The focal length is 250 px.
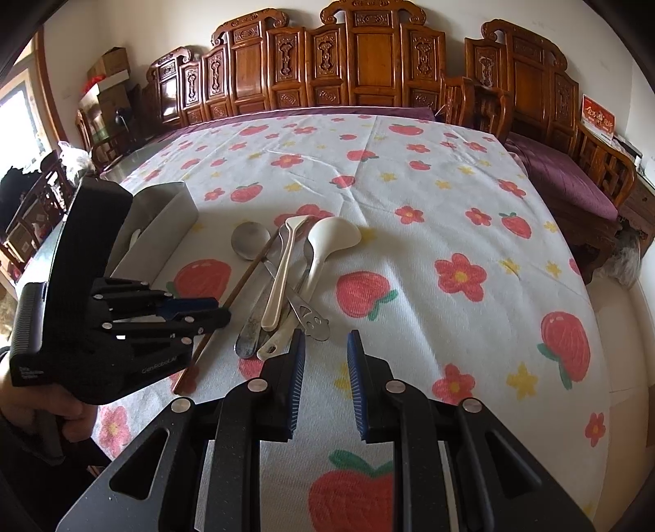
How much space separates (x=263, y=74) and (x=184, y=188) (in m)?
1.27

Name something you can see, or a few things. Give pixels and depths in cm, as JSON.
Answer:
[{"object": "white cloth", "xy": [409, 197], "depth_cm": 30.4}]

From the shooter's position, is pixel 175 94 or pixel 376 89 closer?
pixel 376 89

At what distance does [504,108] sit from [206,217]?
31.64 inches

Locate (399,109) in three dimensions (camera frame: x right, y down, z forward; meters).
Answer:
(0.337, -0.768, 0.942)

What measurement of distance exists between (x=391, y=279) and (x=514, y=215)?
8.86 inches

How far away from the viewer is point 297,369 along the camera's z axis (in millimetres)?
93

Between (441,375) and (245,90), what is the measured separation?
1599 millimetres

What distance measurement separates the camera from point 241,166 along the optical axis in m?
0.41

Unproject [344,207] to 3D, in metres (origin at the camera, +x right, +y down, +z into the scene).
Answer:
(0.022, -0.083, 0.298)

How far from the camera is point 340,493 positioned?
0.12 metres

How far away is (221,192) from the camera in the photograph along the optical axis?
1.181 ft

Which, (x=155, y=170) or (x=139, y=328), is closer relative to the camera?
(x=139, y=328)

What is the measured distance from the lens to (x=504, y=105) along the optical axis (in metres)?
0.46

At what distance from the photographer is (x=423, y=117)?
85.0 centimetres

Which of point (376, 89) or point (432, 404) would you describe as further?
point (376, 89)

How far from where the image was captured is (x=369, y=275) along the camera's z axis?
229mm

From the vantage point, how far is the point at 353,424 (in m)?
0.15
